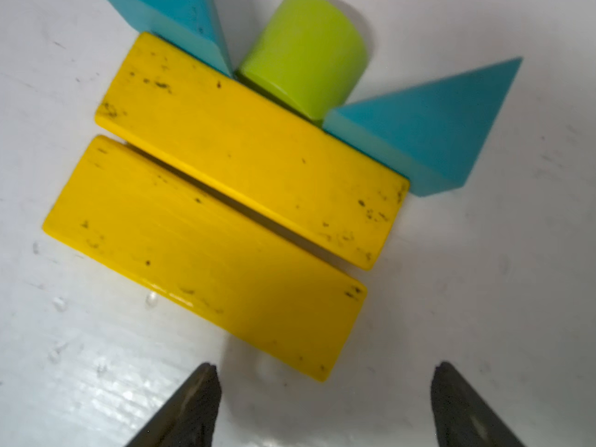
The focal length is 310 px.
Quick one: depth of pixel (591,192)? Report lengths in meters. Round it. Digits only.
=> 0.11
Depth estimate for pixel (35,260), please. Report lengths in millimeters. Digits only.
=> 107
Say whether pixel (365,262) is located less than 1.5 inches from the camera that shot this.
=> no
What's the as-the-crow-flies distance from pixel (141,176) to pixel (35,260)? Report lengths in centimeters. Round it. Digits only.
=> 5
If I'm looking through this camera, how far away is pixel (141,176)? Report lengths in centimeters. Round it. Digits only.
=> 9
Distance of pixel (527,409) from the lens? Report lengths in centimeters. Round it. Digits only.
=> 11
